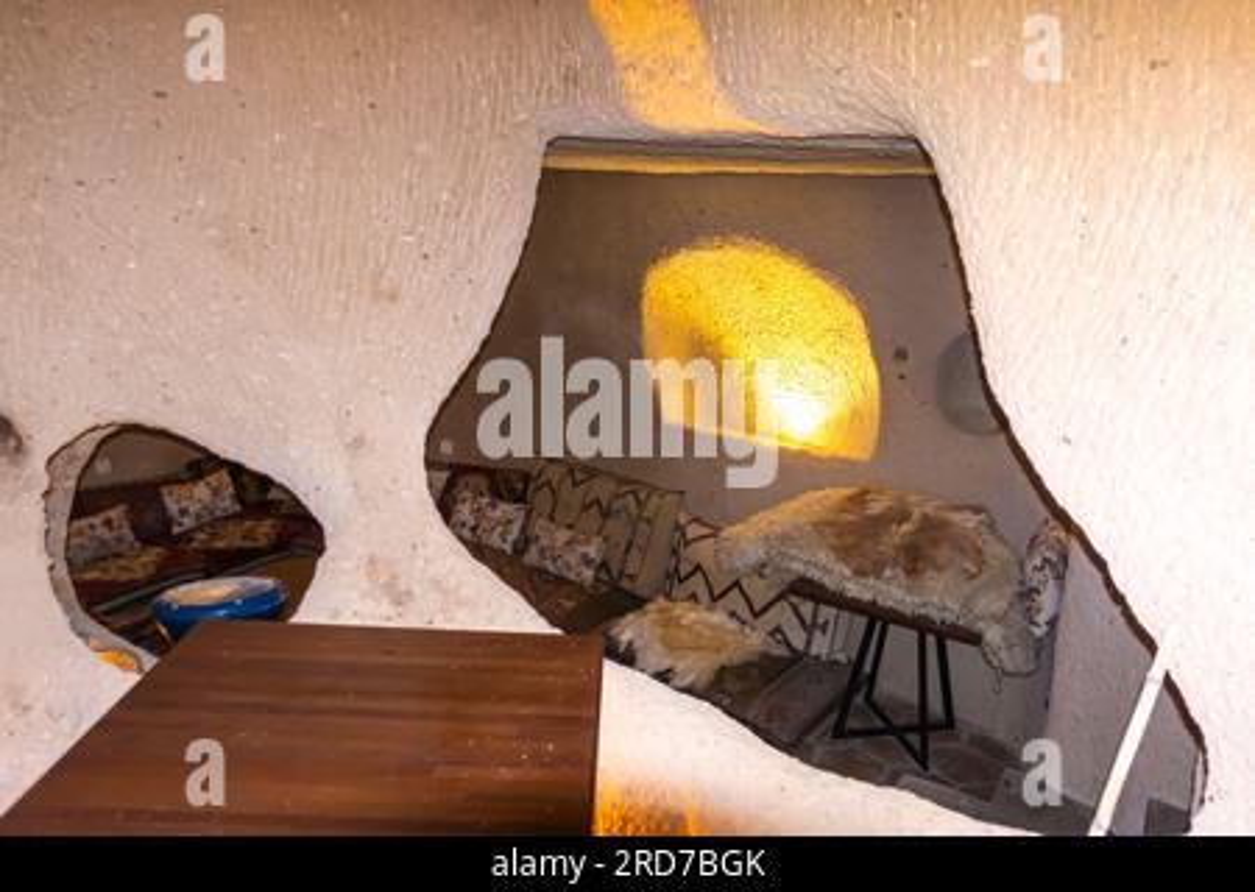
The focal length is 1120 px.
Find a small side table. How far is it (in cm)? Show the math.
Position in the image: (871, 675)
Endpoints: (812, 581), (927, 767)
Size in pixels = sqrt((927 - 812)**2 + (767 - 581)**2) = 219 px
True size ~ 75.0 cm
Distance from the camera = focal length * true size / size in pixels = 1120 * 75.0 / 219 = 383.6 cm
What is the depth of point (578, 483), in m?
4.827
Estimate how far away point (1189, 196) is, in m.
1.624
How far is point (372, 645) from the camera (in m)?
1.674
